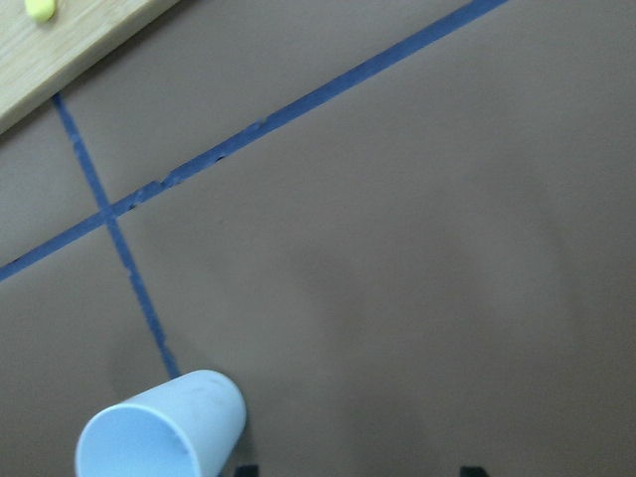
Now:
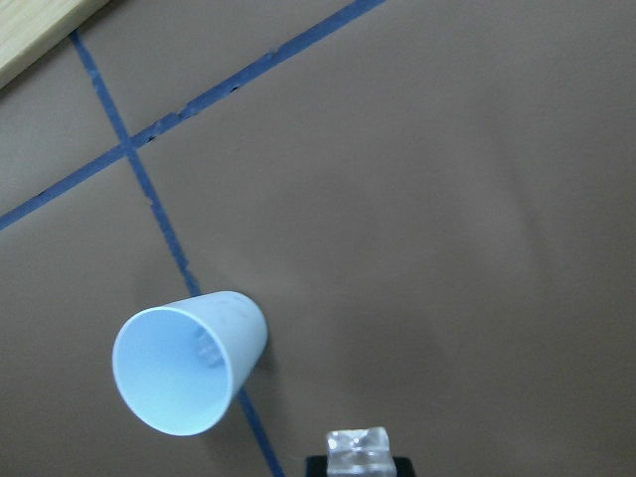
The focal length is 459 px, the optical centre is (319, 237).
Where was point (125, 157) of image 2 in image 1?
[104, 225]
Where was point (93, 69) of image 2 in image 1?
[75, 133]
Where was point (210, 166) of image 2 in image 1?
[192, 237]
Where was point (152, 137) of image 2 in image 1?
[133, 206]
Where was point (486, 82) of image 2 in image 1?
[481, 161]
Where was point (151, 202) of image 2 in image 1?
[130, 273]
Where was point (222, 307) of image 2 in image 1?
[197, 396]
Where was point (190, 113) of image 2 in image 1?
[173, 182]
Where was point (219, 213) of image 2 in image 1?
[200, 286]
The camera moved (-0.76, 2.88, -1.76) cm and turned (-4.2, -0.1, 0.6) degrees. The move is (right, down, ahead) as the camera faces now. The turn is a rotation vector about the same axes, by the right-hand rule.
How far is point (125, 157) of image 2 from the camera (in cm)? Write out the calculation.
Match in image 1: (104, 225)
Lens distortion: small
Corrected for the turn = (104, 225) rotated by (4.2, 0.1, -0.6) degrees = (104, 193)
Parallax in y = 193 - 157 = 36 px
Pixels from centre = 193 - 237 = -44 px
Depth = (focal length × move down - pixels from centre × move ahead) / parallax = (459 × 2.88 - (-44) × (-1.76)) / 36 = (1321.92 - 77.44) / 36 = 1244.48 / 36 = 34.6 cm
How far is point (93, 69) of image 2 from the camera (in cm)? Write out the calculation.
Match in image 1: (75, 133)
Lens distortion: small
Corrected for the turn = (75, 133) rotated by (4.2, 0.1, -0.6) degrees = (70, 100)
Parallax in y = 100 - 69 = 31 px
Pixels from centre = 100 - 237 = -137 px
Depth = (focal length × move down - pixels from centre × move ahead) / parallax = (459 × 2.88 - (-137) × (-1.76)) / 31 = (1321.92 - 241.12) / 31 = 1080.8 / 31 = 34.9 cm
